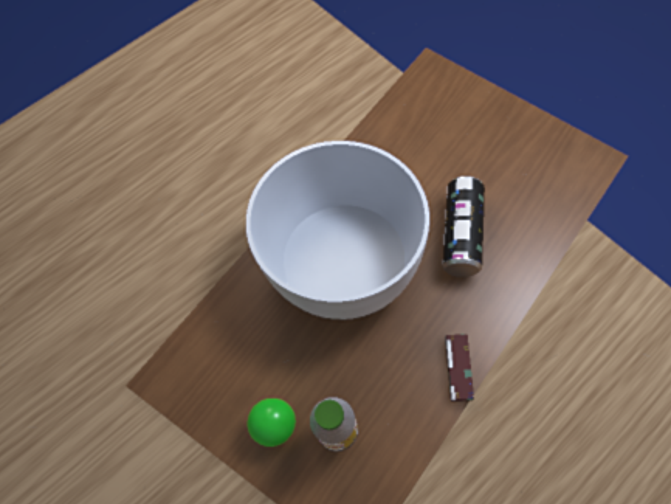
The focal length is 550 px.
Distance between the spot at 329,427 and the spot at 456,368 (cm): 20.5 centimeters
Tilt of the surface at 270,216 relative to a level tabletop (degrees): 81°
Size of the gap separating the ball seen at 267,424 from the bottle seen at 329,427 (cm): 2.5 centimeters
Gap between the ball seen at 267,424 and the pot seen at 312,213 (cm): 11.2 centimeters
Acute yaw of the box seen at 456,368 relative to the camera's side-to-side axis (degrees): 89°
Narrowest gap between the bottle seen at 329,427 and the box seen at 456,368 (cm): 12.2 centimeters
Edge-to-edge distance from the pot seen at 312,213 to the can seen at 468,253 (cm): 3.5 centimeters
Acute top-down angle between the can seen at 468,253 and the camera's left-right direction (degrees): 83°
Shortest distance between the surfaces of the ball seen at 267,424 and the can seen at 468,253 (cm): 26.9 centimeters
